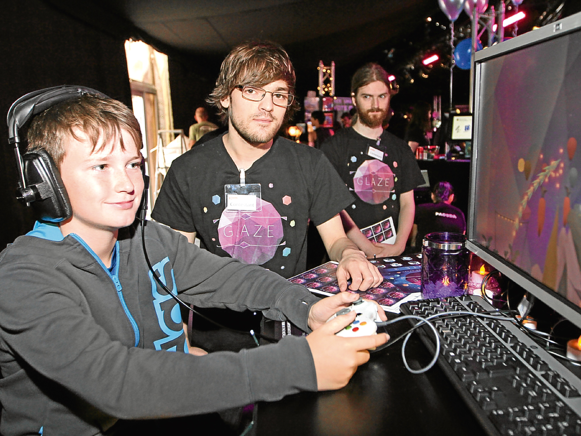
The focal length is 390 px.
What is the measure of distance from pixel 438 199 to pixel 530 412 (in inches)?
118

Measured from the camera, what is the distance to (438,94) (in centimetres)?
1440

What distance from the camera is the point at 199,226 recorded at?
163cm

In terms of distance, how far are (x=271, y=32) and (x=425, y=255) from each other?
728 cm

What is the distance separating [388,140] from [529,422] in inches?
85.9

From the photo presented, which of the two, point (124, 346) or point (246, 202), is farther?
point (246, 202)

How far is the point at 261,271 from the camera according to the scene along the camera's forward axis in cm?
113

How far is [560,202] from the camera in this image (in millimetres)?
708

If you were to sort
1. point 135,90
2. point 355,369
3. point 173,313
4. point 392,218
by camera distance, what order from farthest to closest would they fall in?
point 135,90 → point 392,218 → point 173,313 → point 355,369

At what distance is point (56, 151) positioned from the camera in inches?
35.7

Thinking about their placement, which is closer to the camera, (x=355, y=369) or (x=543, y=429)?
(x=543, y=429)

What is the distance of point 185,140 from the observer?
6.99 metres

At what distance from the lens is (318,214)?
1654 mm

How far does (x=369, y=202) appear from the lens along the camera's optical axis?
95.3 inches

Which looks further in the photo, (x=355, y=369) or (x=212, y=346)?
(x=212, y=346)

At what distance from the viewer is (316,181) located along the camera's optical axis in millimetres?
1674

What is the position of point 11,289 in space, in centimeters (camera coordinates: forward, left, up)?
(74, 51, -13)

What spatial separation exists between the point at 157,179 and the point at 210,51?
2688 mm

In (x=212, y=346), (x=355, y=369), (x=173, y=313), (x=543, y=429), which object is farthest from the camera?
(x=212, y=346)

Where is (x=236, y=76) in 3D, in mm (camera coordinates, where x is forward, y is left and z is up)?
(1619, 222, 583)

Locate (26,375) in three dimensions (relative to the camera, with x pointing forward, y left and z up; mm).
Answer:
(875, 574, -342)

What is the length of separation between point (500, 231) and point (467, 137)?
423cm

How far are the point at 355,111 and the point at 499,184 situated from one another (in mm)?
2370
